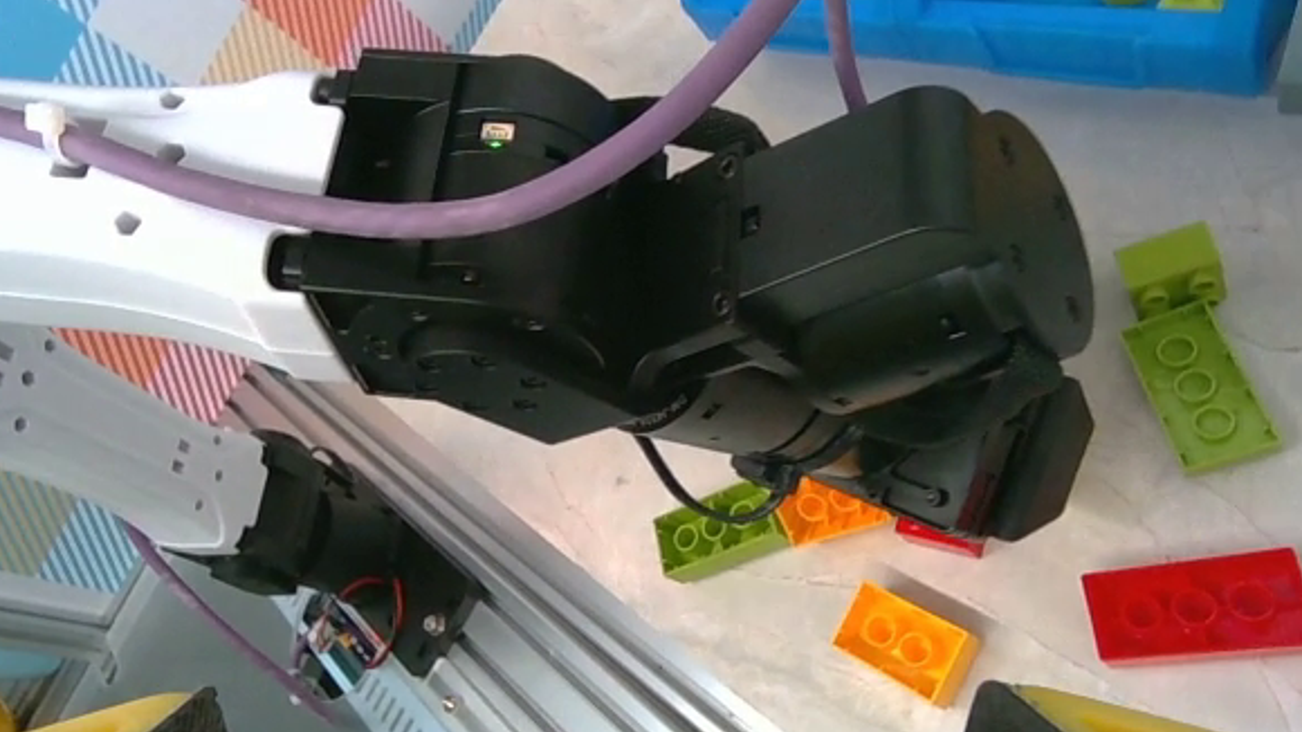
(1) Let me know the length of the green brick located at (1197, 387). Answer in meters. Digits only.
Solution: 0.065
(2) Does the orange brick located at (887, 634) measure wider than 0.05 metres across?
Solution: No
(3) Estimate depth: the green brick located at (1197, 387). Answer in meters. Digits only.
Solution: 0.332
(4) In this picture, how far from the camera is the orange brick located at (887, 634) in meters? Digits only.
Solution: 0.362
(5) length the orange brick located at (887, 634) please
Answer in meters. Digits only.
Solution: 0.050
